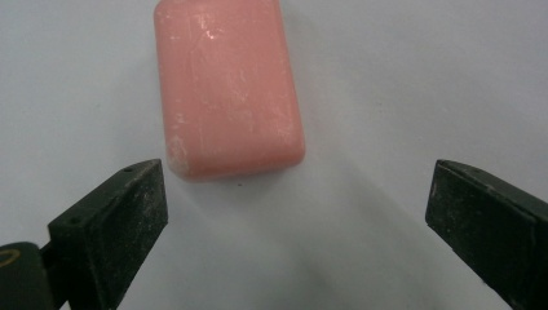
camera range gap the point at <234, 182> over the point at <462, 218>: 2.0 inches
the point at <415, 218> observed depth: 4.7 inches
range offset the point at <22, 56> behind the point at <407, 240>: 0.9 inches
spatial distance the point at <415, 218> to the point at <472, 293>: 1.5 inches
